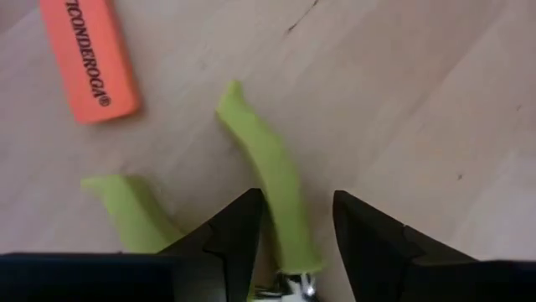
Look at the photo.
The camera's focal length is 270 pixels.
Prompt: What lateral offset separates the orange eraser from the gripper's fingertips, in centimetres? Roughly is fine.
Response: 8 cm left.

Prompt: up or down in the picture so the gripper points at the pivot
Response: Down.

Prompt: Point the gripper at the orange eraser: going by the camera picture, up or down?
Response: Up.

